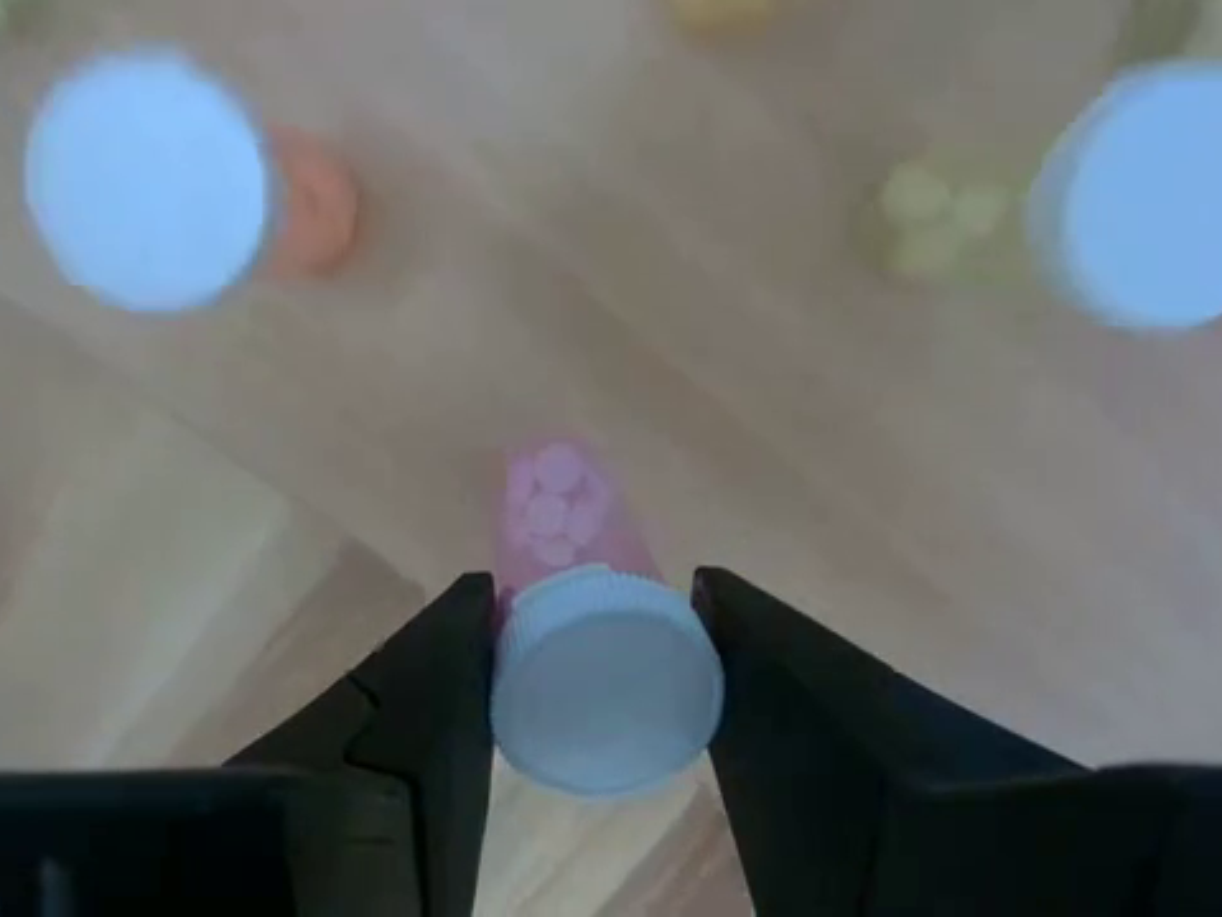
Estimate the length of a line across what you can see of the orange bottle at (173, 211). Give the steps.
Physical size ≈ 2.6 cm
Endpoints: (115, 304), (243, 102)
Apparent size = √((243 - 115)² + (304 - 102)²) = 239 px
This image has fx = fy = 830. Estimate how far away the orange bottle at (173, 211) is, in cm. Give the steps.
Depth = focal length · physical size / apparent size = 830 · 2.6 / 239 = 9.0 cm
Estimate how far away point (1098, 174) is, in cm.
8.6
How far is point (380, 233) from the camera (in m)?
0.149
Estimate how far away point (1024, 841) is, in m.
0.044
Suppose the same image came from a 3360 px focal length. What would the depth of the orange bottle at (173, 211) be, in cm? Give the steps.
Depth = focal length · physical size / apparent size = 3360 · 2.6 / 239 = 36.6 cm
